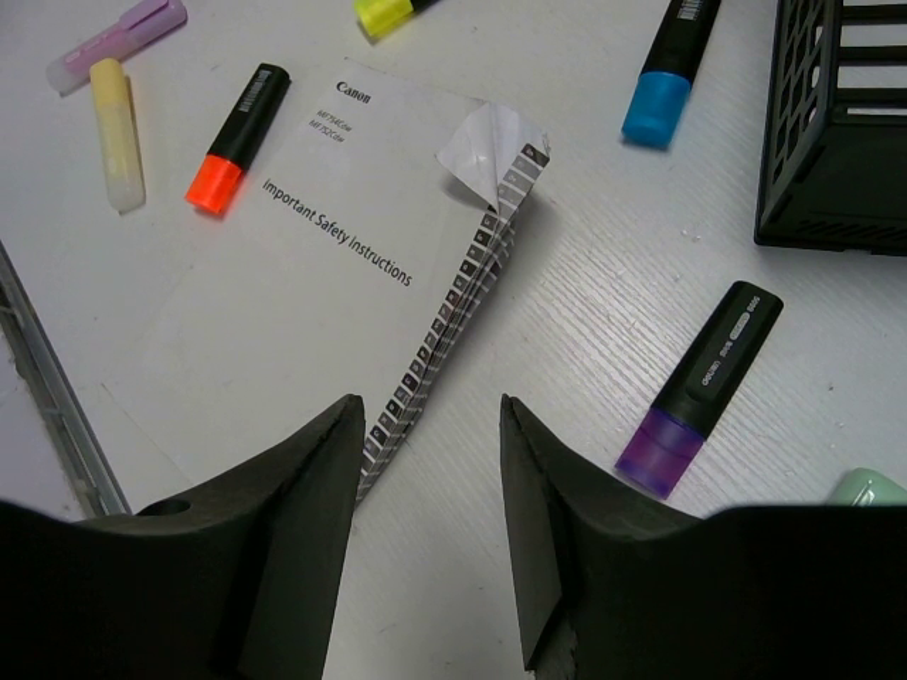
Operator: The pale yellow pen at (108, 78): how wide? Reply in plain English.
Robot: roughly 0.9 in
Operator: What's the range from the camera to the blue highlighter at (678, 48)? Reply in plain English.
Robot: 11.3 in from the camera.
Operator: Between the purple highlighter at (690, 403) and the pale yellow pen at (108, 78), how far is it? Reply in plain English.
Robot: About 17.3 in apart.
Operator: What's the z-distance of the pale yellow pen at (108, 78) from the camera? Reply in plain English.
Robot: Looks like 15.4 in.
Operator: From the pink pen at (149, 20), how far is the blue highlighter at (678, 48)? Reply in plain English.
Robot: 14.4 in or so.
